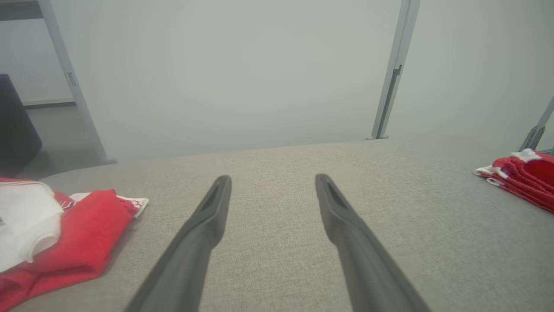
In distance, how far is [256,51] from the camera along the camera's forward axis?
22.86 inches

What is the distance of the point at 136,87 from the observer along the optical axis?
1.883 ft

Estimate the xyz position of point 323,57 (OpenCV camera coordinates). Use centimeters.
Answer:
(14.5, -28.0, 63.0)

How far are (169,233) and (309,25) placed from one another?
0.597 m

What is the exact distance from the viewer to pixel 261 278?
0.645 feet

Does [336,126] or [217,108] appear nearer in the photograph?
[217,108]

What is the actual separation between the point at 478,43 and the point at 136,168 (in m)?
1.068

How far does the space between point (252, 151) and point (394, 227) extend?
273 millimetres

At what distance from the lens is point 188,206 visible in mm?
280

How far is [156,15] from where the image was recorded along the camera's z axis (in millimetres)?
498

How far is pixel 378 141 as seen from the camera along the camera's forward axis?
0.469 meters

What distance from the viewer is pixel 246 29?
54.9cm

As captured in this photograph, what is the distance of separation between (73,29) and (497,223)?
88.6 centimetres

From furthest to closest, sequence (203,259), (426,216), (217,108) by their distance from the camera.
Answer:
(217,108)
(426,216)
(203,259)

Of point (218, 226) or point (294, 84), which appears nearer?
point (218, 226)

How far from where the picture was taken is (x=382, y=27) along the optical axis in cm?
62.5

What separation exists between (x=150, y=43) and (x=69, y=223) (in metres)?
0.487

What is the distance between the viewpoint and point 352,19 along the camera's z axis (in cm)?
59.7

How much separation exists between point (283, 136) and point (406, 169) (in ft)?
1.364

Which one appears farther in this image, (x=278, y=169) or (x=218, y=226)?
(x=278, y=169)

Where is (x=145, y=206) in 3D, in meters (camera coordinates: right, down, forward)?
(-0.168, 0.071, 0.280)

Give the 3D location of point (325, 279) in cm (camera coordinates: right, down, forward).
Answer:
(4.7, 11.7, 19.7)

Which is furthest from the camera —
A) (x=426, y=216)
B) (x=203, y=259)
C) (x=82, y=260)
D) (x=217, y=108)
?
(x=217, y=108)
